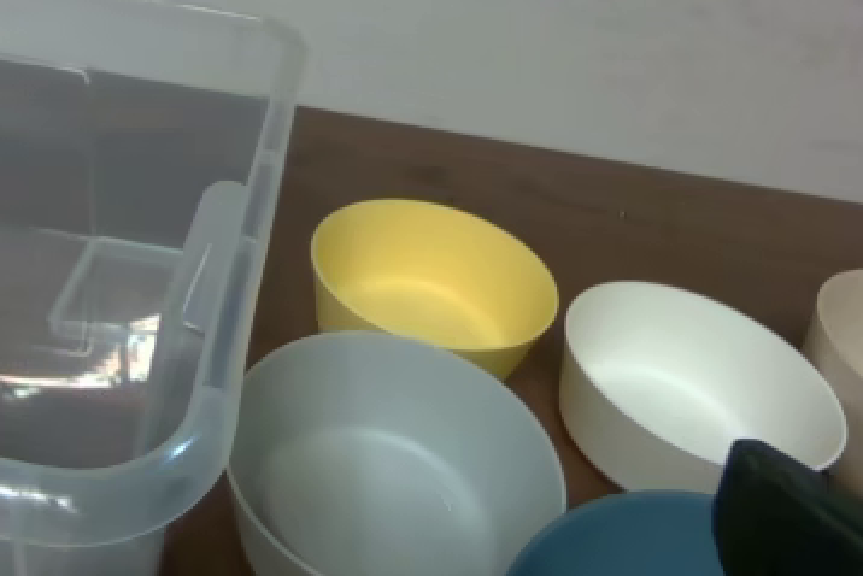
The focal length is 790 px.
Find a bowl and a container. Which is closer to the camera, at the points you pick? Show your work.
Bowl: at (398, 490), depth ≈ 30.3 cm
Container: at (688, 381), depth ≈ 38.4 cm
Compare the depths: 30.3 < 38.4
Closer to the camera: bowl
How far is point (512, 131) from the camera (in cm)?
60.3
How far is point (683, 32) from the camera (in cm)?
56.5
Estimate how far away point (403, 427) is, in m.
0.32
